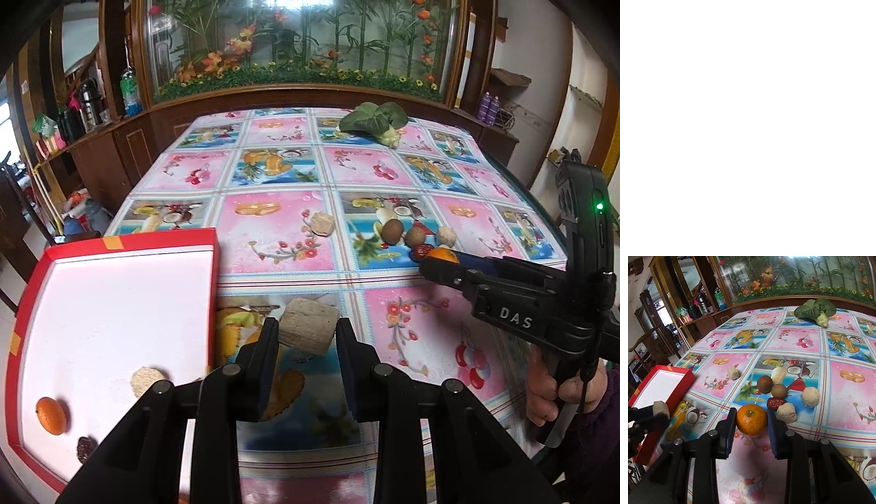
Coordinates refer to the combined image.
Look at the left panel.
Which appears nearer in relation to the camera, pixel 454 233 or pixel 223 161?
pixel 454 233

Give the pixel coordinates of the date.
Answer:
(418,252)

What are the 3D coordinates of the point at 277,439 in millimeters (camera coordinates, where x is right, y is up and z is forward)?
(-20, -117, 126)

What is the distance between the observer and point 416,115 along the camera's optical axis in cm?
109.7

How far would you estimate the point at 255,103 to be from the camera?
3.341ft

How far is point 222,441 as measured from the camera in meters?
0.046

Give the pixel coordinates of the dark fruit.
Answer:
(85, 448)

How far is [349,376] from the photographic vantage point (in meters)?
0.082

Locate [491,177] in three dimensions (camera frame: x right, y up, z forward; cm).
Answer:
(42.3, 19.8, 40.4)

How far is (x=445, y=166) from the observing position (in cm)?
39.4

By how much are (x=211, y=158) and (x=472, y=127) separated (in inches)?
59.80

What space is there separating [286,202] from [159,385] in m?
0.249

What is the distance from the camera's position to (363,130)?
424 millimetres

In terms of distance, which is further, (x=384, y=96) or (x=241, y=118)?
(x=384, y=96)

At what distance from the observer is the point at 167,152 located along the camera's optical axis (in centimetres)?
36.8

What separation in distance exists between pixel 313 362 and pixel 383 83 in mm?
1454

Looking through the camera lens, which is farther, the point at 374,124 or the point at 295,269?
the point at 374,124

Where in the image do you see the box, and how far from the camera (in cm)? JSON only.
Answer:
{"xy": [116, 248], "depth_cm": 19.5}

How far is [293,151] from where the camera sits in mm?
379

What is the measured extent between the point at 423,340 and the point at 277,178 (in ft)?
0.884
